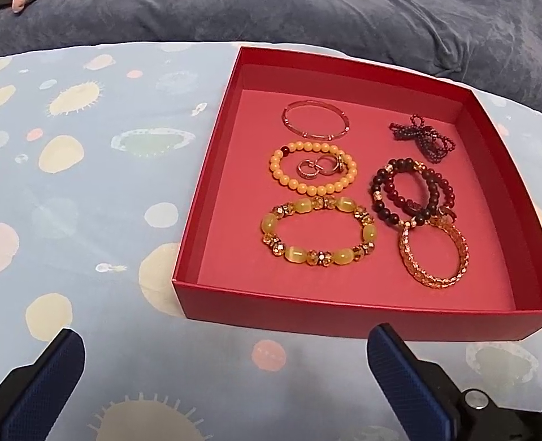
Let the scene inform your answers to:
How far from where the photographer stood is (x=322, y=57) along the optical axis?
0.299m

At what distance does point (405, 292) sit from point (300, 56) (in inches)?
8.85

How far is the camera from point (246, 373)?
17.7 centimetres

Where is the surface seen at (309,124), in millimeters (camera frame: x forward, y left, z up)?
(308, -37, 86)

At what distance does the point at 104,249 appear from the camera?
21.3 centimetres

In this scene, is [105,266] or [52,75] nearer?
[105,266]

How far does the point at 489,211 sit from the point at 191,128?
277mm

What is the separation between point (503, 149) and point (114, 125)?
13.82 inches

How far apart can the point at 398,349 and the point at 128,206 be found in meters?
0.208

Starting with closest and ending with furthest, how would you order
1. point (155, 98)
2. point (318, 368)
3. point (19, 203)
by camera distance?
point (318, 368) → point (19, 203) → point (155, 98)

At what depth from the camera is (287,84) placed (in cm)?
32.4

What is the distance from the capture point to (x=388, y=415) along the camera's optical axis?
0.552ft

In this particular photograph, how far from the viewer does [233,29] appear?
2.391 feet

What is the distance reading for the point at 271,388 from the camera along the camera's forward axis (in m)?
0.174

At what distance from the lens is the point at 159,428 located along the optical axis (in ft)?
0.503

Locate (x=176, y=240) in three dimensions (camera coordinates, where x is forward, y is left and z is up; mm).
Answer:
(224, 62, -13)

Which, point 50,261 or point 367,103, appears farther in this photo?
point 367,103

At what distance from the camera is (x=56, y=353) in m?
0.075

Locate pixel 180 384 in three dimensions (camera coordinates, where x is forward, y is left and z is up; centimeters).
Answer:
(16.9, 4.7, -8.9)

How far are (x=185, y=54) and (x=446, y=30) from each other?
2.379ft

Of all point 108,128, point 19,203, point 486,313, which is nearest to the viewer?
point 486,313

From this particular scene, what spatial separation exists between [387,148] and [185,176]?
0.180m

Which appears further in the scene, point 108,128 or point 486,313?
point 108,128
